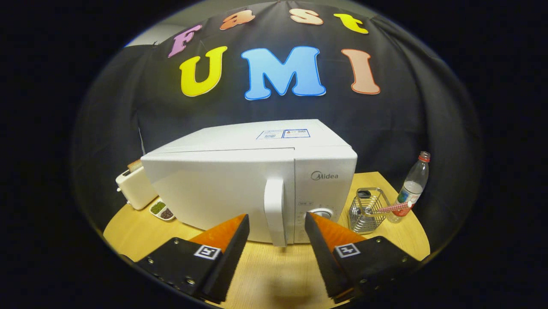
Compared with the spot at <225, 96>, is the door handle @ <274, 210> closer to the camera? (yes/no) Yes
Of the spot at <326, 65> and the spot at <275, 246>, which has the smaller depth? The spot at <275, 246>
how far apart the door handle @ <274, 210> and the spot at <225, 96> 62.5 cm
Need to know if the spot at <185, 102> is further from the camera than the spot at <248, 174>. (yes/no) Yes
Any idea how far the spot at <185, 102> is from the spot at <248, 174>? 71.5 cm
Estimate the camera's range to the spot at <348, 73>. 44.5 cm
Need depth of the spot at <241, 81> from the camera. 52.2 cm
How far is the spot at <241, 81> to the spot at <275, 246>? 69.2 cm
